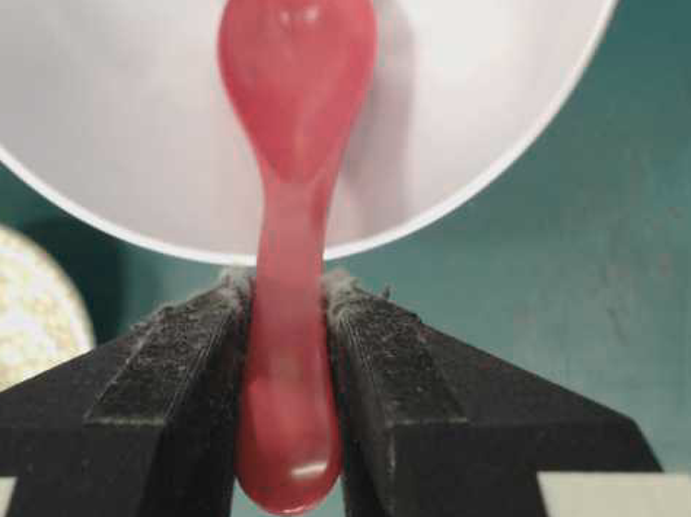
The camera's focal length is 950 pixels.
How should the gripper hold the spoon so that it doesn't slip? Keep a firm, steady grip on its handle, with a jaw pressed against each side.
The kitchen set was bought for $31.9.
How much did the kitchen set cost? The kitchen set cost $31.9.
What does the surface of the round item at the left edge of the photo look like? It looks speckled, with a pale cream and tan grainy texture.
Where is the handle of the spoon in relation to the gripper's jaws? The handle of the spoon is between the two dark jaws of the gripper.
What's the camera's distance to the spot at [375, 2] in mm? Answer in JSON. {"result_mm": 238}
